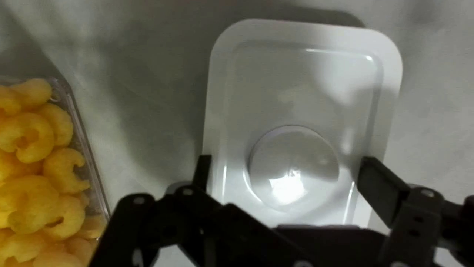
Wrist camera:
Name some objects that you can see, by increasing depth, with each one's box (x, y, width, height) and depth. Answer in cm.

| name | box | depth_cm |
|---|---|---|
| yellow puff snack | [0, 86, 21, 35] | 15.3 |
| yellow puff snack | [0, 211, 14, 18] | 15.8 |
| yellow puff snack | [0, 175, 59, 59] | 16.0 |
| yellow puff snack | [0, 113, 54, 50] | 16.2 |
| yellow puff snack | [0, 150, 42, 31] | 16.2 |
| yellow puff snack | [0, 233, 47, 31] | 16.8 |
| yellow puff snack | [10, 78, 42, 33] | 16.8 |
| white plastic tray | [203, 20, 199, 207] | 17.0 |
| white round object | [248, 126, 91, 86] | 17.2 |
| yellow puff snack | [43, 148, 47, 46] | 17.6 |
| yellow puff snack | [43, 195, 42, 45] | 18.0 |
| yellow puff snack | [35, 103, 38, 43] | 18.2 |
| yellow puff snack | [66, 238, 27, 28] | 18.8 |
| clear plastic container | [0, 76, 110, 145] | 19.1 |
| yellow puff snack | [72, 192, 18, 15] | 19.6 |
| yellow puff snack | [76, 215, 30, 24] | 20.2 |

